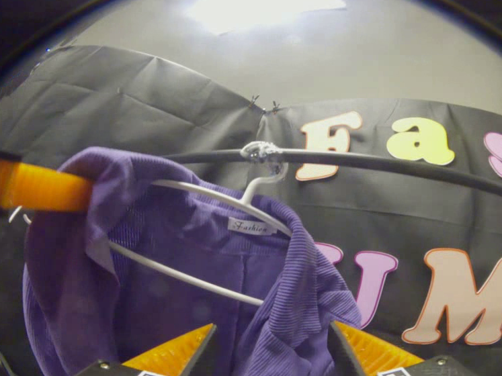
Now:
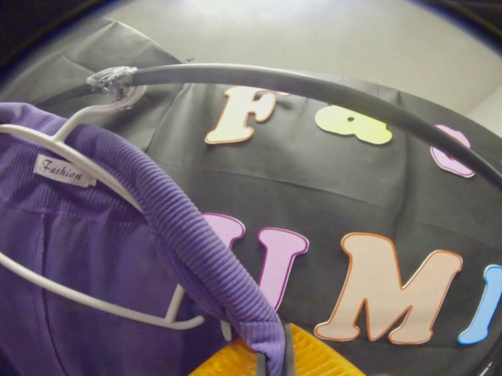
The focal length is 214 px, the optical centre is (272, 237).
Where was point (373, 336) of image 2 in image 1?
[451, 338]
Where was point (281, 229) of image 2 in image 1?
[373, 251]
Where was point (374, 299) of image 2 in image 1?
[453, 305]
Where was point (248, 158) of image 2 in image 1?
[338, 191]
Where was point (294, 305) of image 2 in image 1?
[384, 316]
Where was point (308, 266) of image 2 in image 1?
[397, 281]
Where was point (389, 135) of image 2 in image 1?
[452, 155]
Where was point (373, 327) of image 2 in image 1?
[452, 331]
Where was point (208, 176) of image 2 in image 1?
[305, 210]
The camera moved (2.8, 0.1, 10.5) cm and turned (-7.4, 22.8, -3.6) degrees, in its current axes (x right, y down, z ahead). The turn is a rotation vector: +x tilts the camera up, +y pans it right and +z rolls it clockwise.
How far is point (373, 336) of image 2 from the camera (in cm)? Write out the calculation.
In image 1: (451, 338)
Lens distortion: too large to triangulate
Depth by eye ≈ 42.6 cm
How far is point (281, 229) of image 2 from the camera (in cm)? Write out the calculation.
In image 1: (373, 251)
Lens distortion: too large to triangulate
Depth by eye ≈ 48.1 cm
